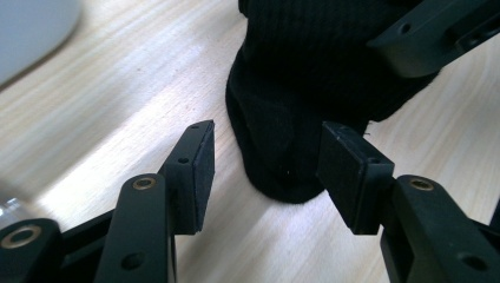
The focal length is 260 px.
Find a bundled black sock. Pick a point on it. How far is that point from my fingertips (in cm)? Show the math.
Where the fingertips would meet: at (272, 146), depth ~ 11.2 cm
Bundled black sock: at (309, 79), depth ~ 10.7 cm
Forward = object depth - fingertip depth = 10.7 - 11.2 = -0.5 cm
Right of the fingertips ~ 1.5 cm
Down from the fingertips ~ -2.8 cm
Total distance = sqrt(forward**2 + right**2 + down**2) = sqrt((-0.5)**2 + 1.5**2 + (-2.8)**2) = 3.2 cm
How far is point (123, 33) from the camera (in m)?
0.128
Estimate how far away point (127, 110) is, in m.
0.119
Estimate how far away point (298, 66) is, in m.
0.103
